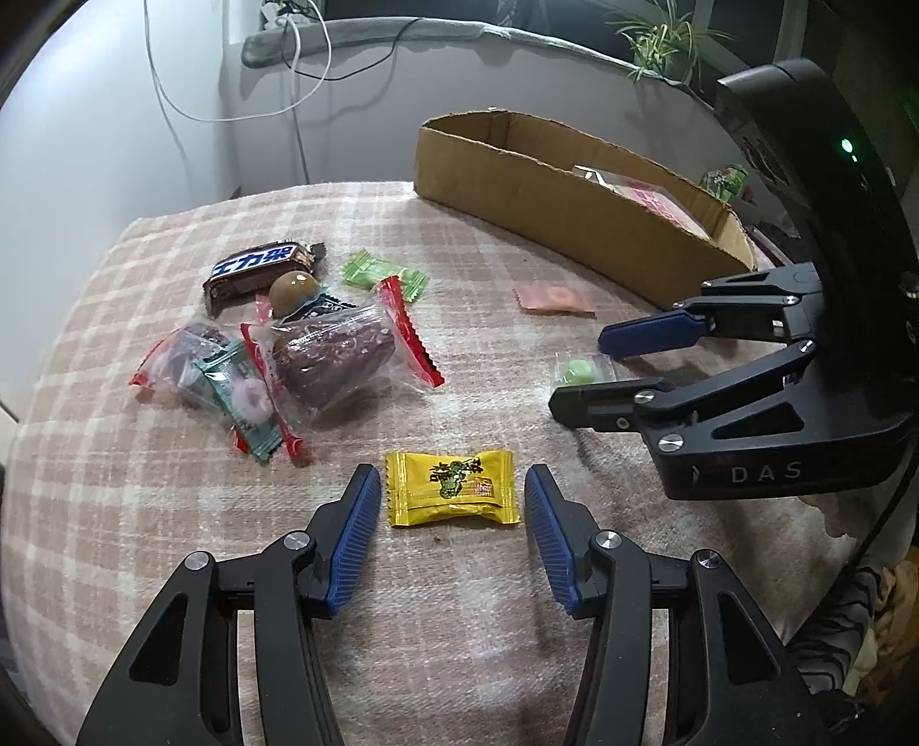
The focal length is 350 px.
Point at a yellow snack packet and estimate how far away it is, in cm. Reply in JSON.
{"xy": [429, 488], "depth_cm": 11.6}
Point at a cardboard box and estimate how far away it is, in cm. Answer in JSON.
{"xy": [499, 167], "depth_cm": 19.6}
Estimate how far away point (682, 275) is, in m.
0.178
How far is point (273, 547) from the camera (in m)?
0.071
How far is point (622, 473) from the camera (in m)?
0.135
